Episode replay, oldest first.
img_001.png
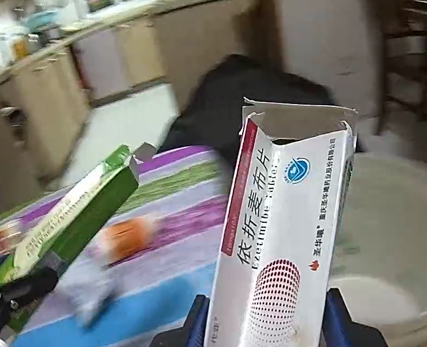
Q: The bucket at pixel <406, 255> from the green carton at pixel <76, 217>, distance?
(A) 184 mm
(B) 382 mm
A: B
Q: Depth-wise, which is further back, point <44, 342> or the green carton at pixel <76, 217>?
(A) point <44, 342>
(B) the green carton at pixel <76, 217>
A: A
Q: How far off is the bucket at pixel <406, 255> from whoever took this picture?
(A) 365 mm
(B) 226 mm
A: A
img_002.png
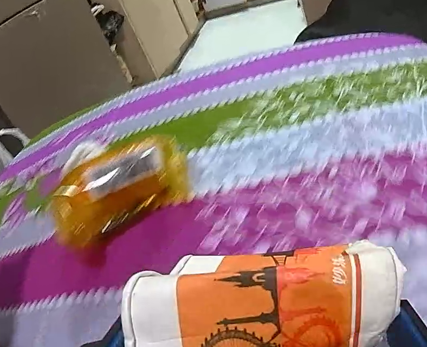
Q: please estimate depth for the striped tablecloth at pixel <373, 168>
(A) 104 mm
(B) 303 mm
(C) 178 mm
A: C
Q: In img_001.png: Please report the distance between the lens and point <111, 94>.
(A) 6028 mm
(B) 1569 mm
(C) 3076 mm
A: C
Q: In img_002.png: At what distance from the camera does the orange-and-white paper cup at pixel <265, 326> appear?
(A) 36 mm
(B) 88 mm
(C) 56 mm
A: B
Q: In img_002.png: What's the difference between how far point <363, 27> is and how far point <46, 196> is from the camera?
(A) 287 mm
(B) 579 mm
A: B
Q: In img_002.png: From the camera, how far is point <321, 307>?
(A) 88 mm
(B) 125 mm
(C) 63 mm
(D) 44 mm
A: A
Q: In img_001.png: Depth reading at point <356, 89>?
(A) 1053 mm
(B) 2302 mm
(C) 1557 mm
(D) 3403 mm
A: C
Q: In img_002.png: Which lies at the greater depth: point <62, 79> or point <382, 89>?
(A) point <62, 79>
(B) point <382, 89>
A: A
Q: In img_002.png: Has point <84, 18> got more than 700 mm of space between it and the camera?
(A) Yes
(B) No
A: A
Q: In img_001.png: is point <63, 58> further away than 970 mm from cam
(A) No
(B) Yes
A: B
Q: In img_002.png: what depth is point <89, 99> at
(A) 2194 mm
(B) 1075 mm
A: B
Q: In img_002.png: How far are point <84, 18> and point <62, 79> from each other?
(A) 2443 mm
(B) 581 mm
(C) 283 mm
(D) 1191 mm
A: C
